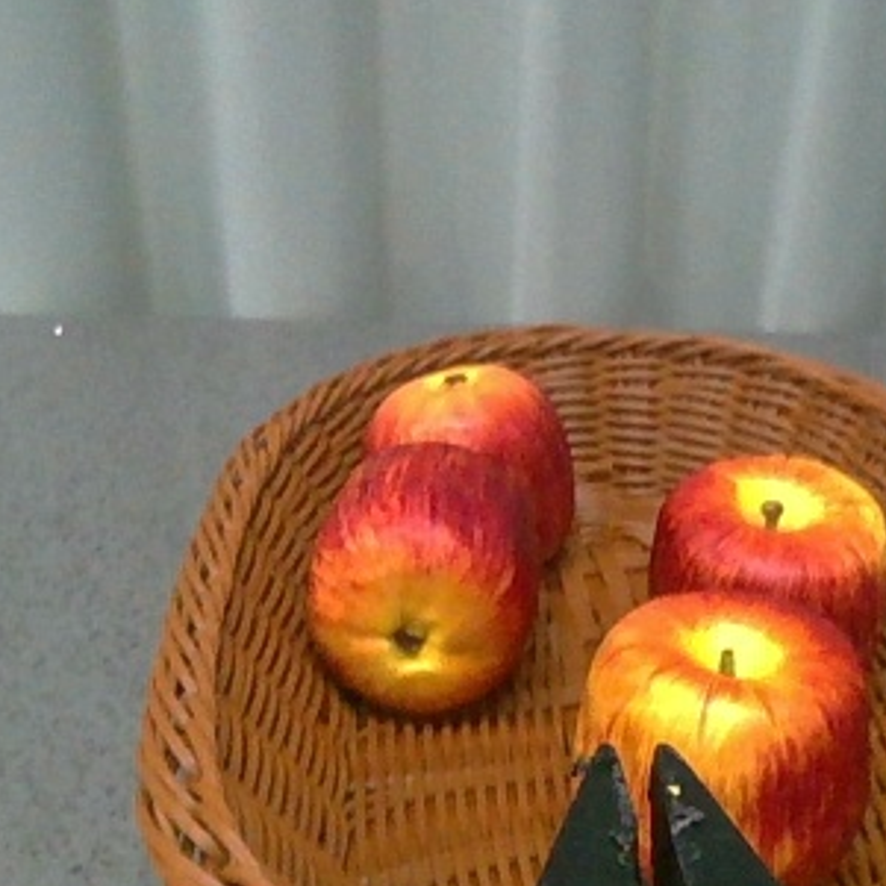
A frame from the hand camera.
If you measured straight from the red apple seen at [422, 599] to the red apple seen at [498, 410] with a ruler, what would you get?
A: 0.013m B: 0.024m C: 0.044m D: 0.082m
D
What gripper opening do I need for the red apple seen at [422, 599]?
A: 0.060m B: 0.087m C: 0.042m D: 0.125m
A
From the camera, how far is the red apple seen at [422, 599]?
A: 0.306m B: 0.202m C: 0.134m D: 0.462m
A
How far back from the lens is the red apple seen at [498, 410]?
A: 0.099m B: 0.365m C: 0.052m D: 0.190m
B
